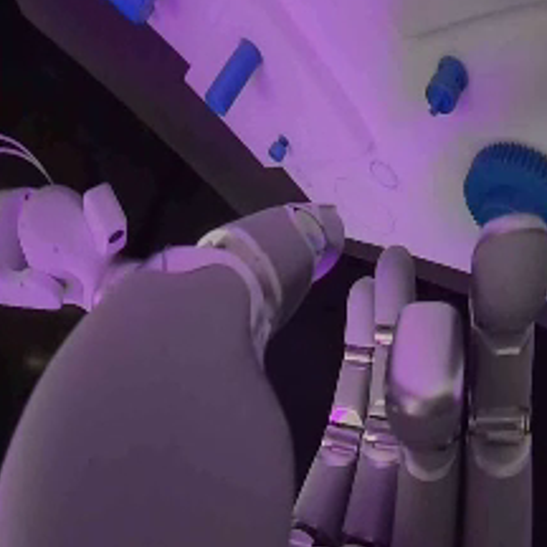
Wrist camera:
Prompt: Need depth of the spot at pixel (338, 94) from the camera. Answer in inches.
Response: 7.6 inches

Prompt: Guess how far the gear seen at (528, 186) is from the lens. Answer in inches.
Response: 5.0 inches

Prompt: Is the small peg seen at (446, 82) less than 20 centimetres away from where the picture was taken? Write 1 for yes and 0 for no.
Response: 1

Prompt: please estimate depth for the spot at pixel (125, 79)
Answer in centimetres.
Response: 47.1 centimetres

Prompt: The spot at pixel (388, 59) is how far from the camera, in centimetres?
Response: 14.9 centimetres

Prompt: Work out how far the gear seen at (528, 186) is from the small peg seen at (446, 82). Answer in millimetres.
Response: 51 millimetres

